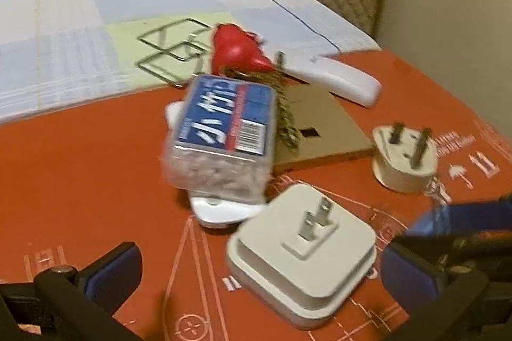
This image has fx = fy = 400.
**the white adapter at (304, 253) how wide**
6.1 centimetres

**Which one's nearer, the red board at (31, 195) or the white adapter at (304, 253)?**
the white adapter

